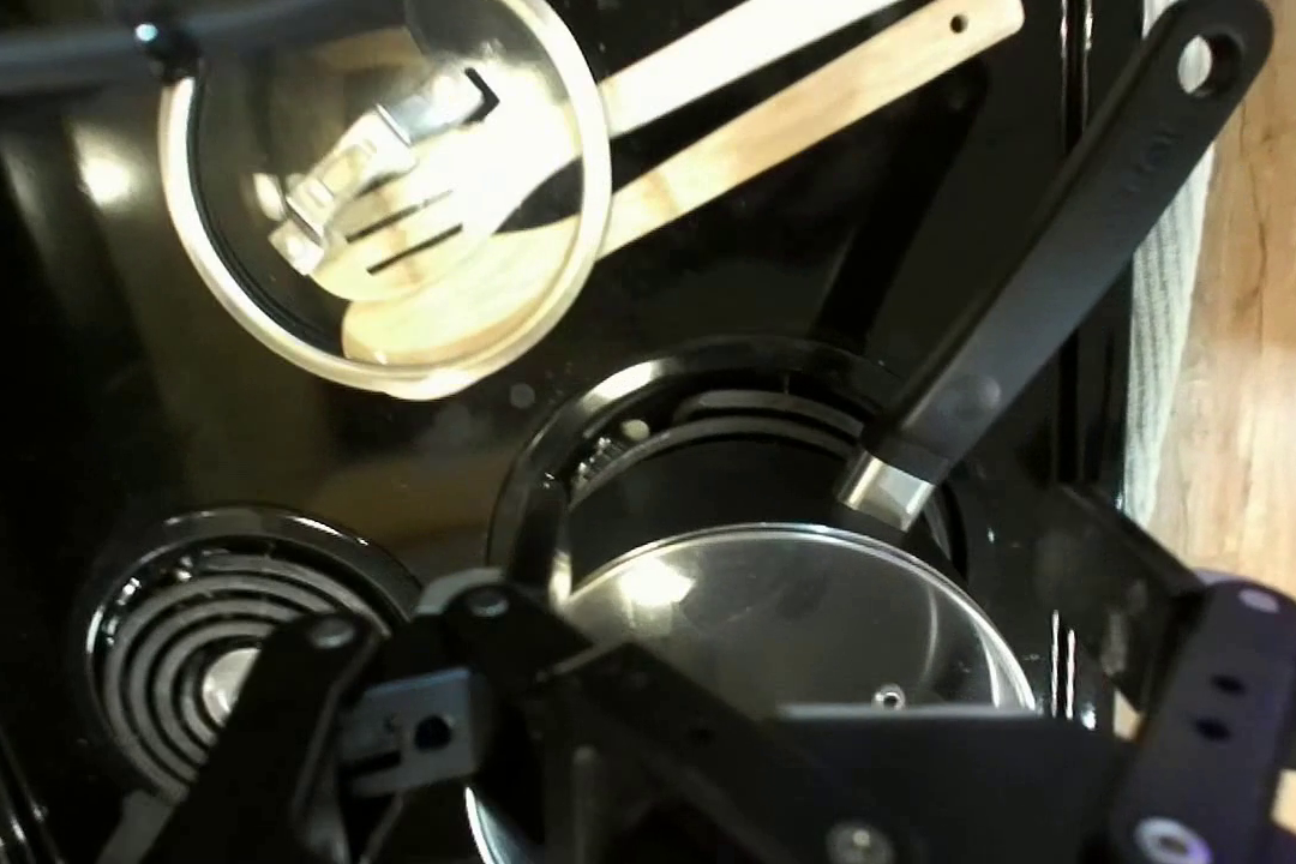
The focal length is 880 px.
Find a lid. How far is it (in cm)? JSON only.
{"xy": [349, 145], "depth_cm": 31.3}
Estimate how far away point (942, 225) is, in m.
0.36
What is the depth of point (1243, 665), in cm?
9.7
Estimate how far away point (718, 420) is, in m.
0.38
